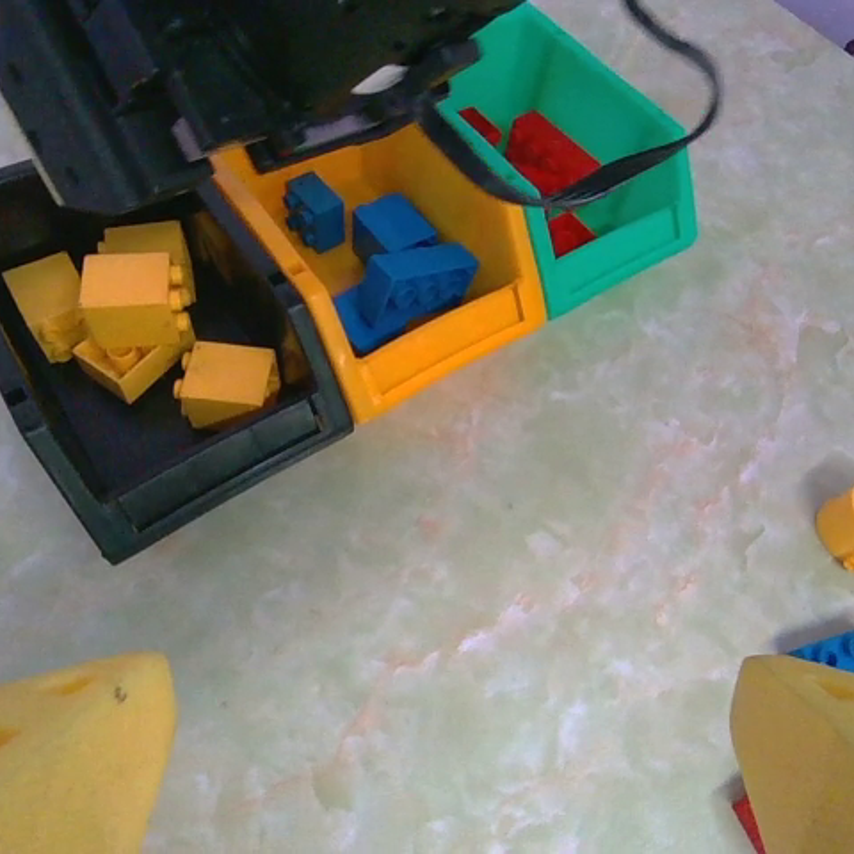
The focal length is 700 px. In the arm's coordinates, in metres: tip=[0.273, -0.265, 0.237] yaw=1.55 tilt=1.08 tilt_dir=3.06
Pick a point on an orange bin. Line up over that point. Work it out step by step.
Orange bin: at (502, 310)
Where the gripper would land: (386, 788)
Gap right in the image: about 0.044 m
Gap up in the image: about 0.217 m
Image right, in the arm's axes = (cos(yaw), sin(yaw)) = (cos(1.55), sin(1.55)) = (0.021, 1.000)
Image up, in the arm's axes = (-sin(yaw), cos(yaw)) = (-1.000, 0.021)
Move = gap right * image right + gap up * image up = 0.044 * (0.021, 1.000) + 0.217 * (-1.000, 0.021) = (-0.216, 0.049) m
Goal = tip + move = (0.273, -0.265) + (-0.216, 0.049) = (0.057, -0.216) m
Length of the move = sqrt((-0.216)^2 + 0.049^2) = 0.221 m
Lined up already (within 0.02 m)? 0.221 >= 0.02, so no
